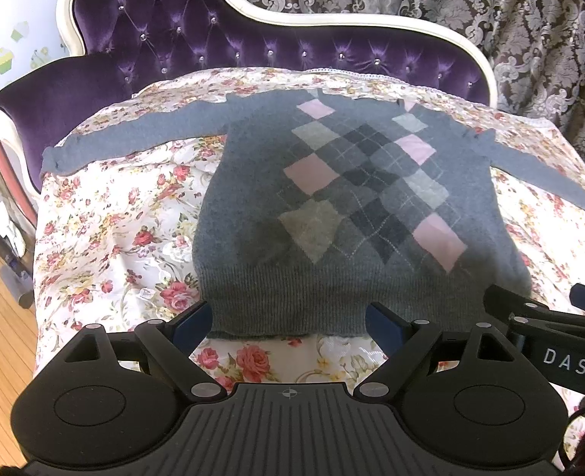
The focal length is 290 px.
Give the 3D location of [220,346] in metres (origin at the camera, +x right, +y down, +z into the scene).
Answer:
(-0.050, 0.075, 0.183)

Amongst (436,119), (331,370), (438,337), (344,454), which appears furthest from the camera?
(436,119)

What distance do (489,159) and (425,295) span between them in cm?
31.7

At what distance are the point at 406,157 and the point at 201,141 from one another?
0.28 m

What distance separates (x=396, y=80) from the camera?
61.6cm

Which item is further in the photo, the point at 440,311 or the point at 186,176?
the point at 186,176

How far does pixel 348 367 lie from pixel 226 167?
9.17 inches

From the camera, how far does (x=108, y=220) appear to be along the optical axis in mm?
304

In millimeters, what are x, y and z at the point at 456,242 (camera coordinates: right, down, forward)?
(158, 4, 242)

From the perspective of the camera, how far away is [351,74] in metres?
0.62

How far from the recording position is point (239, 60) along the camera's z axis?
2.100 ft

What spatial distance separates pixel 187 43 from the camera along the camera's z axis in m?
0.58

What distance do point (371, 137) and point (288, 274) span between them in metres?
0.26

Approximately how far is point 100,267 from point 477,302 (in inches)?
12.69

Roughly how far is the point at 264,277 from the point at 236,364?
0.226ft

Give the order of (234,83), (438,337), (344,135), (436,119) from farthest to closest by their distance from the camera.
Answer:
(234,83) → (436,119) → (344,135) → (438,337)

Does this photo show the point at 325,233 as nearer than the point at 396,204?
Yes

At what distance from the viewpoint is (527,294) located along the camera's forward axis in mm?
196

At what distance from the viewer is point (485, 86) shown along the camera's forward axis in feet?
1.93

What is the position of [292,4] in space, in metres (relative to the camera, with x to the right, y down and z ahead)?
(0.002, -0.624, 0.573)

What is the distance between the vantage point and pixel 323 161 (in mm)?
331

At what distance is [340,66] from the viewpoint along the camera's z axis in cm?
62.9

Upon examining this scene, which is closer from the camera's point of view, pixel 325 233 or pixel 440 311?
pixel 440 311
